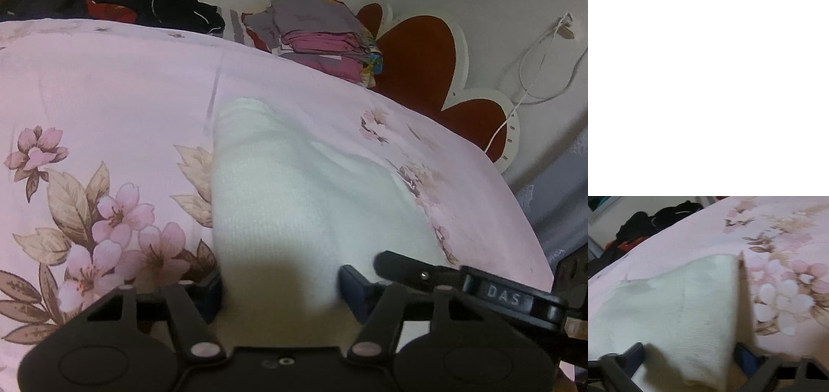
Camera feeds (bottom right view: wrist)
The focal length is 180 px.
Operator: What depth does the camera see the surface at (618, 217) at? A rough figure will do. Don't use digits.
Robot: one hundred sixty-four centimetres
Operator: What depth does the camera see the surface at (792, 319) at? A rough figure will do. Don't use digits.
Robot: fourteen centimetres
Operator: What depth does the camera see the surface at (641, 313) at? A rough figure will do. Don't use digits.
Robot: sixteen centimetres
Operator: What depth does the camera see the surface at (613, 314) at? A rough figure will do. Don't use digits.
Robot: seventeen centimetres
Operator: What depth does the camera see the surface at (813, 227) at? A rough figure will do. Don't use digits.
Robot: twenty centimetres
